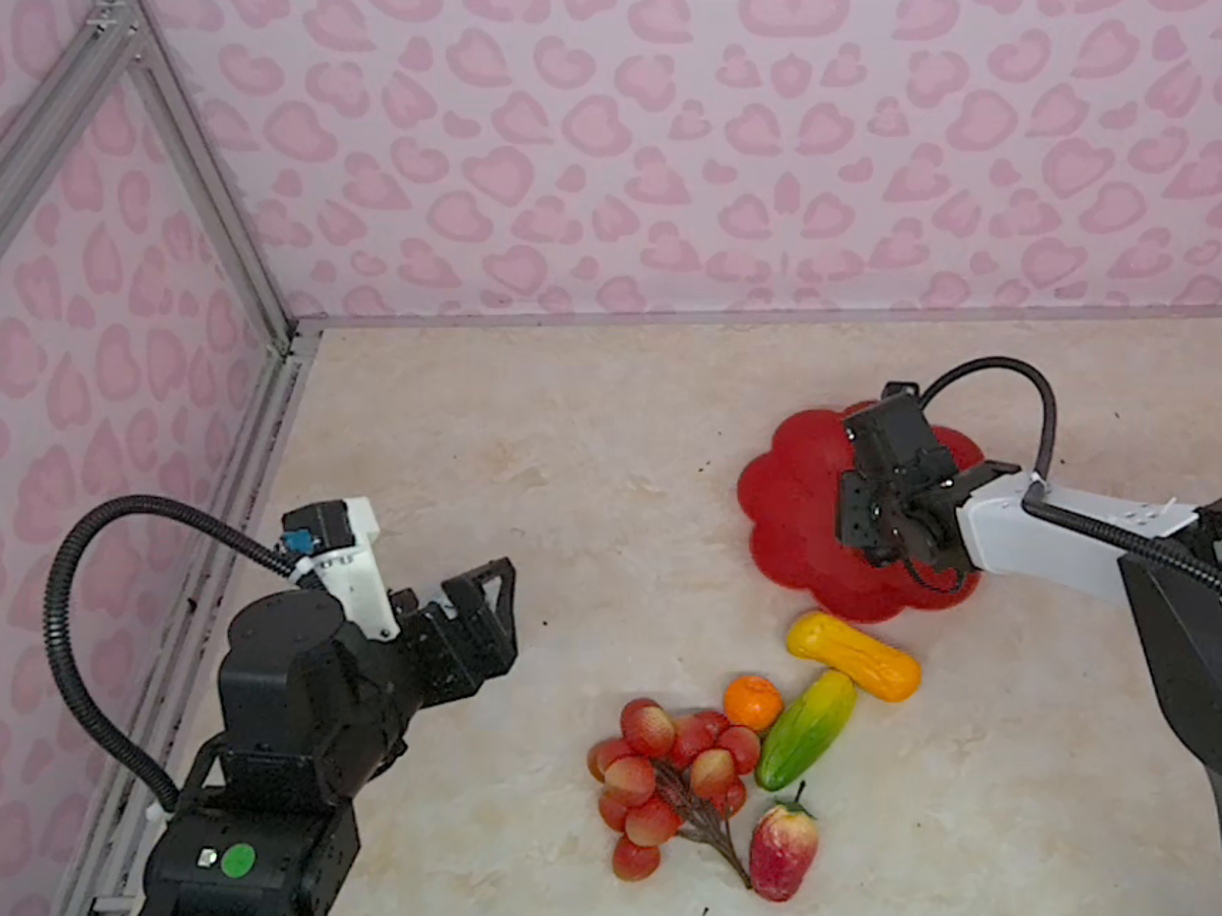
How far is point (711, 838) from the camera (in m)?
0.839
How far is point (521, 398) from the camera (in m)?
1.174
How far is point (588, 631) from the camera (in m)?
0.992
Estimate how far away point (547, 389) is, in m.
1.177
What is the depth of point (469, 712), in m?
0.934
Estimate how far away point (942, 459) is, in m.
0.829
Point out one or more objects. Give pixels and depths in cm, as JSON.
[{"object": "red fake grape bunch", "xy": [674, 774], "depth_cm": 85.6}, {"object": "small fake orange", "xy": [752, 701], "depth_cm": 89.1}]
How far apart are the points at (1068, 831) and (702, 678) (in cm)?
32.9
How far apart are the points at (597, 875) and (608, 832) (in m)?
0.033
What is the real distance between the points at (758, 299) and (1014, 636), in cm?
49.2
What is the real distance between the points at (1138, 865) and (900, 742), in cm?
20.5
